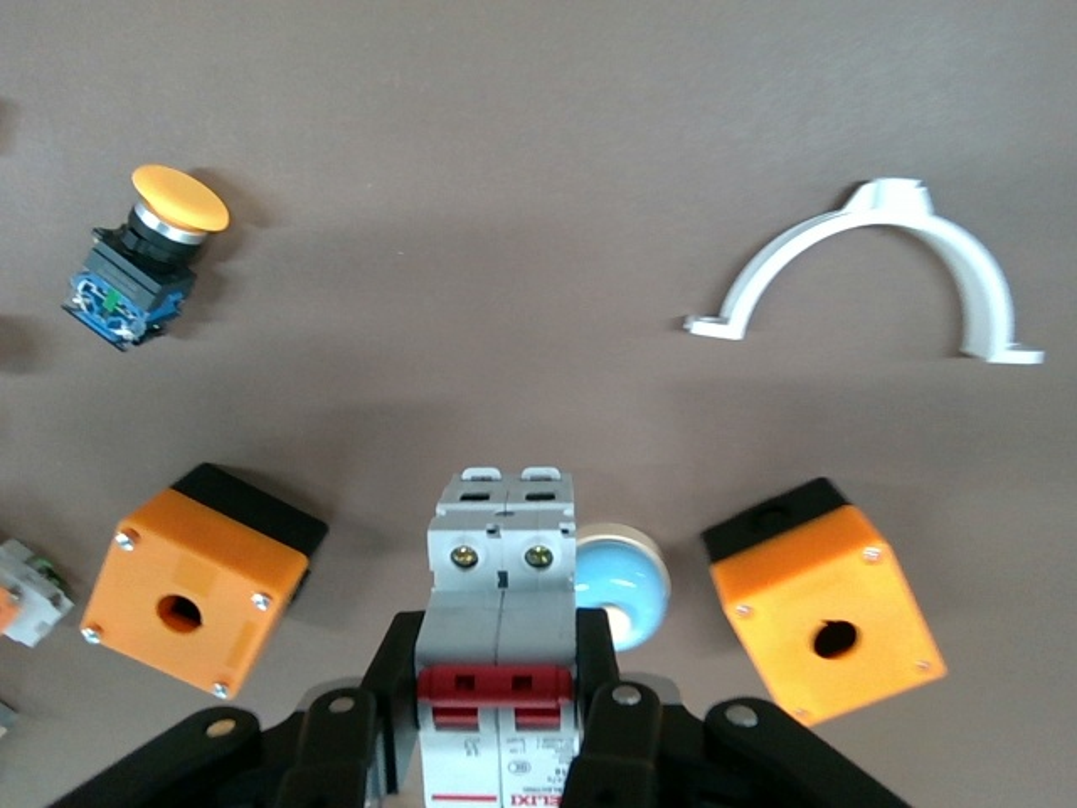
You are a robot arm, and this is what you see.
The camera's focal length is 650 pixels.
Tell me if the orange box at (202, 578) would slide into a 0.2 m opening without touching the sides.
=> Yes.
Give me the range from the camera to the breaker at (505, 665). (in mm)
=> 135 mm.
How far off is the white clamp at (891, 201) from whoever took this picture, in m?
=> 0.27 m.
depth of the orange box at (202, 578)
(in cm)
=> 29 cm.
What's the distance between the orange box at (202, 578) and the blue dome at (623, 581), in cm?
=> 19 cm.
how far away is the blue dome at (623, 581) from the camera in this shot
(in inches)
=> 12 in.
